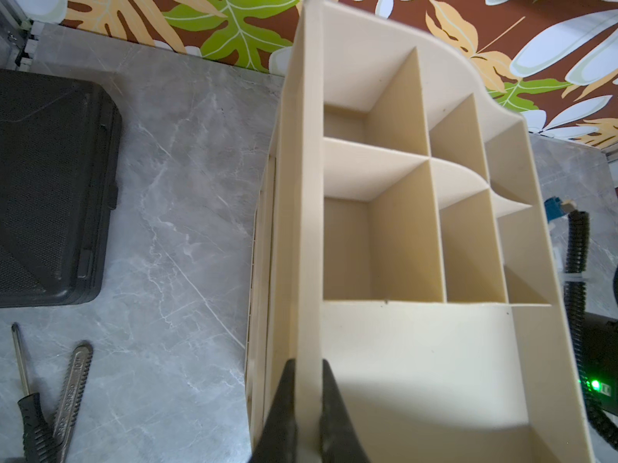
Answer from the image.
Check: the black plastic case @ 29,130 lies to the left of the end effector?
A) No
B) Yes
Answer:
B
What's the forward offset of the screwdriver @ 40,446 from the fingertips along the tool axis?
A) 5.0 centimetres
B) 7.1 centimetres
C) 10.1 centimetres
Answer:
B
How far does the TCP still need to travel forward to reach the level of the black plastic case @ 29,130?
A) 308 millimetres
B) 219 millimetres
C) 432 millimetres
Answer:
B
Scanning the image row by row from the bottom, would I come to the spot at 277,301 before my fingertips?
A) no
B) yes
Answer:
A
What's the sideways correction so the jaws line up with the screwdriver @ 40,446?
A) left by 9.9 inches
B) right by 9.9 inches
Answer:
A
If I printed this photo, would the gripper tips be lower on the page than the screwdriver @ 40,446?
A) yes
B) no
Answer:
B
